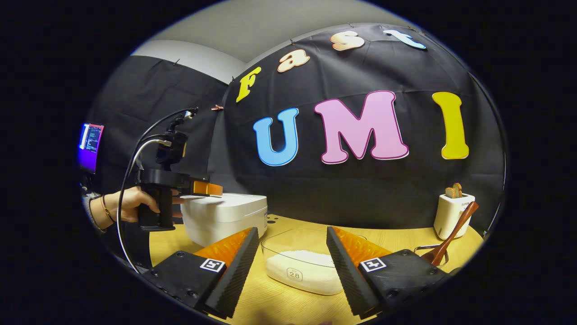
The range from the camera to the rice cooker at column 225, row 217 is 30.2 cm.
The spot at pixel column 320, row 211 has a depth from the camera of 65.6 cm.
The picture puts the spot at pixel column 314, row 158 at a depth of 63.7 cm.
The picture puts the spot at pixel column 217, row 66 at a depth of 113.4 cm.
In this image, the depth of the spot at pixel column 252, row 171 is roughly 85.0 cm.
